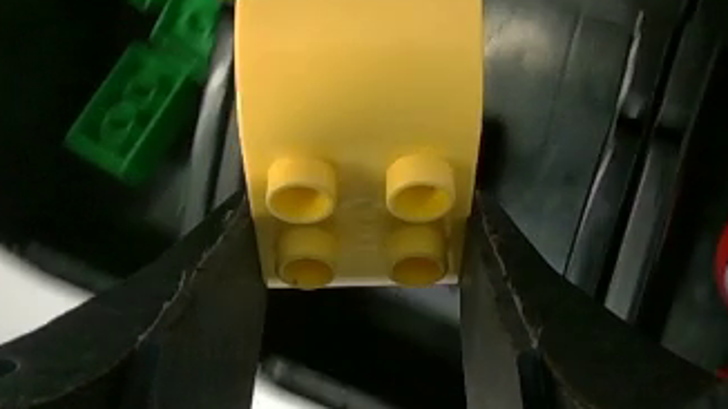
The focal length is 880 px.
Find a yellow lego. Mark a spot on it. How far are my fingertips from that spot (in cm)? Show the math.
Where the fingertips would meet: pixel (363, 214), depth ≈ 14.9 cm
Yellow lego: pixel (356, 43), depth ≈ 11.4 cm
Ahead = object depth - fingertip depth = 11.4 - 14.9 = -3.5 cm
Right of the fingertips ≈ 0.0 cm
Down from the fingertips ≈ -2.6 cm
Distance = √(ahead² + right² + down²) = √((-3.5)² + 0.0² + (-2.6)²) = 4.4 cm
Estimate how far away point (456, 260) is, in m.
0.14
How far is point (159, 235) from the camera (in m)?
0.38
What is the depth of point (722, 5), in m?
0.20
